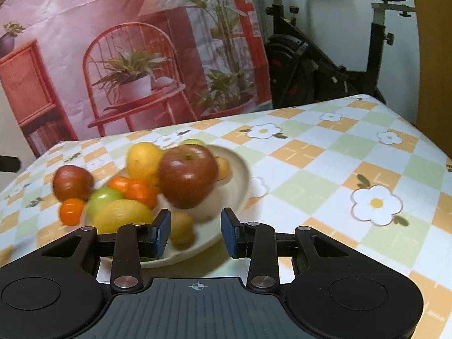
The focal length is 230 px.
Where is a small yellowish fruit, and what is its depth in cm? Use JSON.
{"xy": [181, 228], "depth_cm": 19.5}
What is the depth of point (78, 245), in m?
0.073
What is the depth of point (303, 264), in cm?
6.8
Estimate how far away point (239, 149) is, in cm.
33.1
